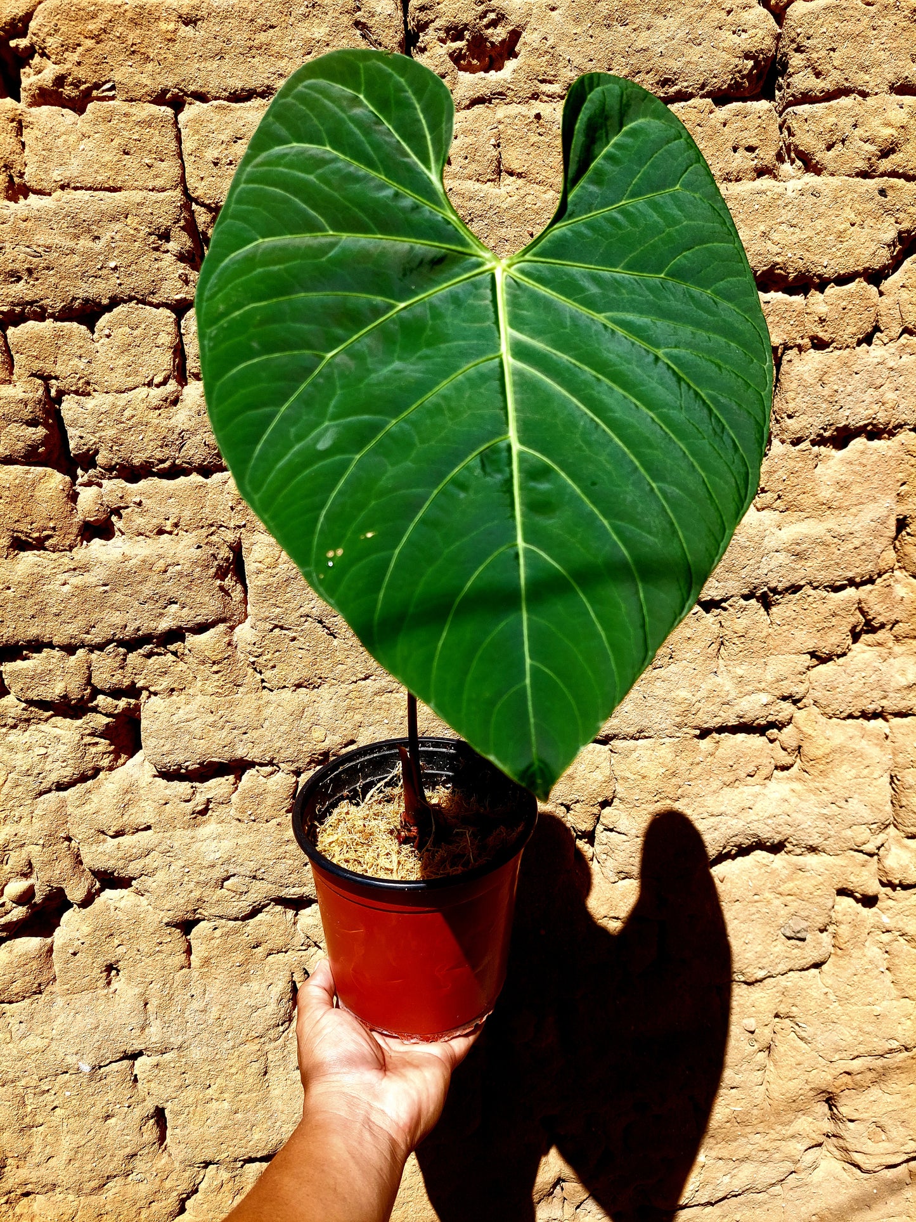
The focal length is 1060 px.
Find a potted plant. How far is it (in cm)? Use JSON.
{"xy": [475, 461], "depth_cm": 46.9}
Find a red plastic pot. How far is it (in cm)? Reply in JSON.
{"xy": [416, 921], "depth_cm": 62.5}
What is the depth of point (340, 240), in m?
0.492
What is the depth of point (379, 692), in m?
0.798
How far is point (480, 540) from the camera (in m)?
0.456
